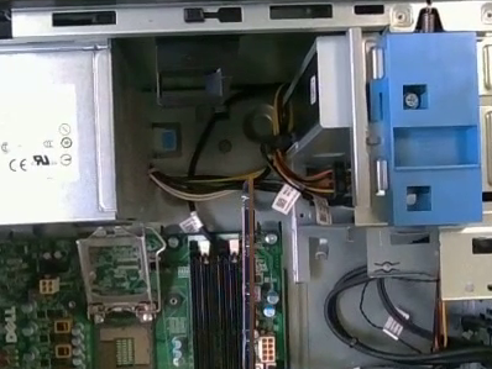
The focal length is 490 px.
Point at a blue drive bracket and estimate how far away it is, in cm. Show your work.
Location: (425, 95)
Opposite edges: (422, 34), (428, 225)
Apparent span = √((428 − 422)² + (225 − 34)²) = 191 px
Real span ≈ 8.1 cm
Depth = focal length × real span ÷ apparent span = 490 × 8.1 ÷ 191 = 20.8 cm
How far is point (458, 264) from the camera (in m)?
0.216
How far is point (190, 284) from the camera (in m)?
0.354
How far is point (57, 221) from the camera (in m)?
0.217
